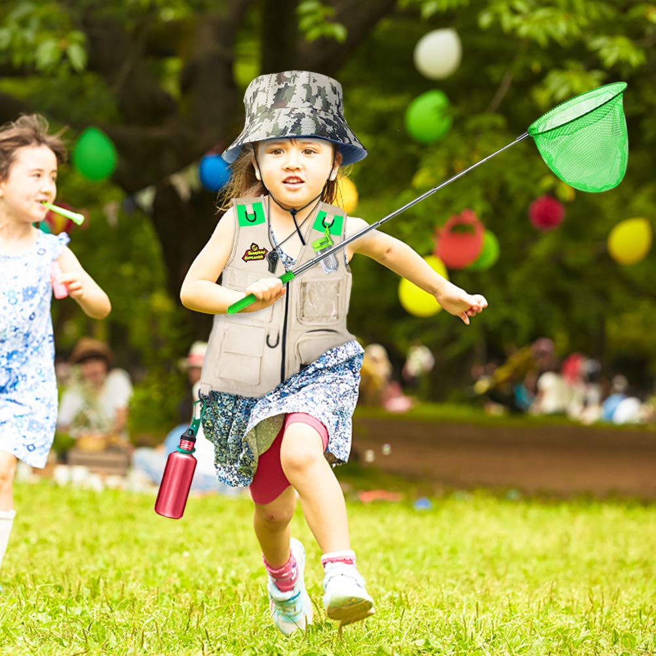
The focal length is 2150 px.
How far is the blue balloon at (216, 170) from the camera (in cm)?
1753.9
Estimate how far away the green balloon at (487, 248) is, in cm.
1854.9
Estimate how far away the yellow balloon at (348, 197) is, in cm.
1408.3
